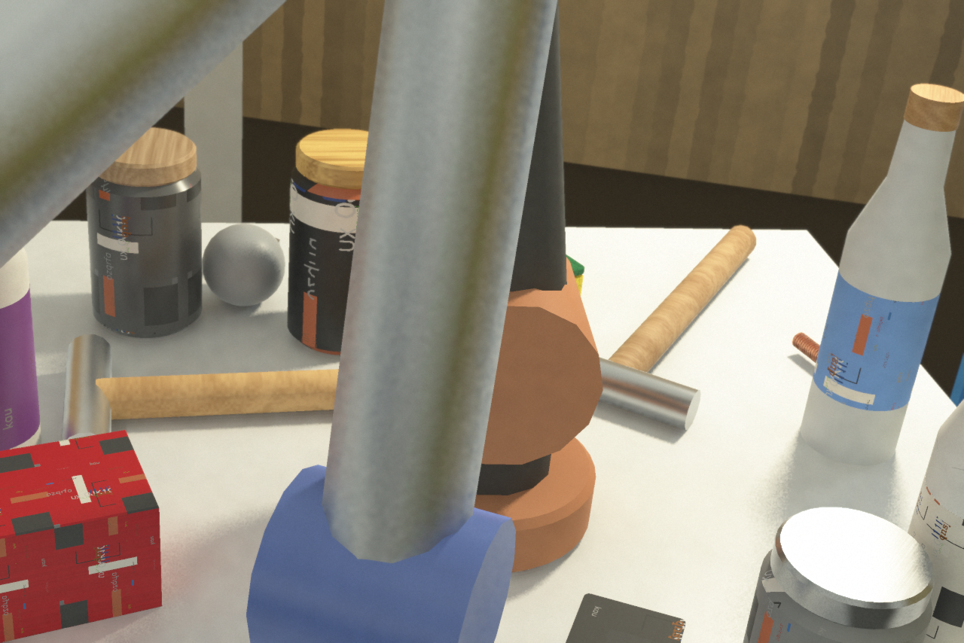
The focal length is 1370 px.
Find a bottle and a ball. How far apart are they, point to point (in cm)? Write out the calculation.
Bottle: pixel (886, 293), depth ~ 78.9 cm
Ball: pixel (243, 264), depth ~ 91.6 cm
Offset across the image ~ 39.4 cm
Depth offset = 91.6 - 78.9 = 12.7 cm
Distance = sqrt(offset across the image**2 + depth offset**2) = sqrt(39.4**2 + 12.7**2) = 41.4 cm
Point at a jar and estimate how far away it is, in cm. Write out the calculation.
Position in the image: (147, 238)
Edge pixels: (88, 234), (201, 231)
Size in pixels = sqrt((201 - 88)**2 + (234 - 231)**2) = 113 px
True size ~ 7.1 cm
Depth = focal length * true size / size in pixels = 1370 * 7.1 / 113 = 86.1 cm
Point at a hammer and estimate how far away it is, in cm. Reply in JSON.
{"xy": [663, 331], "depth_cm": 92.6}
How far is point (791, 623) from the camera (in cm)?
58.9
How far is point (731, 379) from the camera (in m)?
0.924
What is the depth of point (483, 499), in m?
0.720
